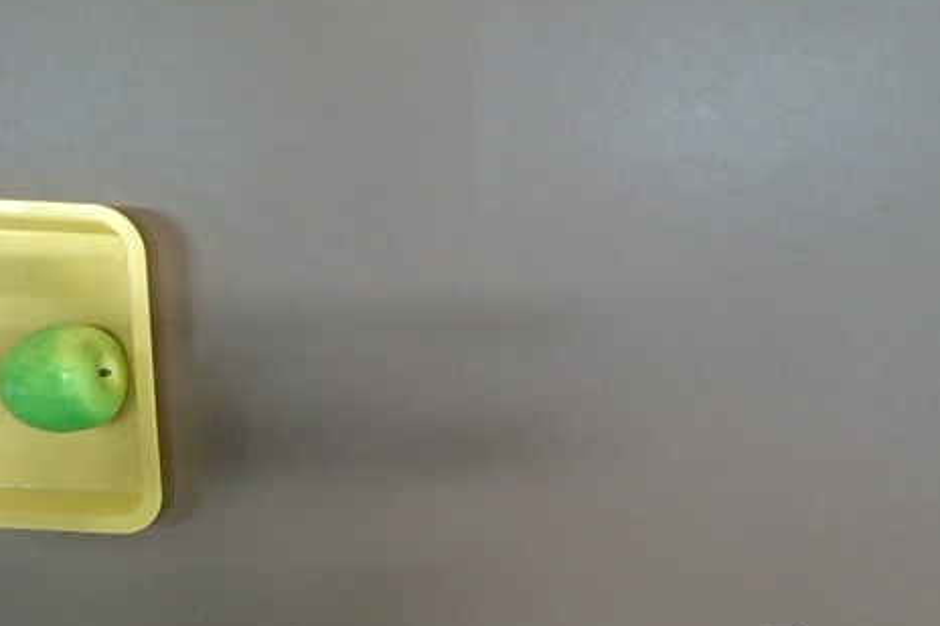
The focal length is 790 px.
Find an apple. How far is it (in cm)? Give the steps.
Location: (65, 373)
Edge pixels: (63, 327), (63, 432)
Span in the image = 432 - 327 = 105 px
Actual span ≈ 7.9 cm
Depth = focal length × actual span / span in the image = 790 × 7.9 / 105 = 59.4 cm
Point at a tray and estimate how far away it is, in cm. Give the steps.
Location: (21, 266)
Edge pixels: (47, 203), (47, 529)
Span in the image = 529 - 203 = 326 px
Actual span ≈ 26.6 cm
Depth = focal length × actual span / span in the image = 790 × 26.6 / 326 = 64.5 cm
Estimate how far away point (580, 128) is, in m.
0.587
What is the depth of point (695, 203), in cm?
59.7
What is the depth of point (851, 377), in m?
0.623
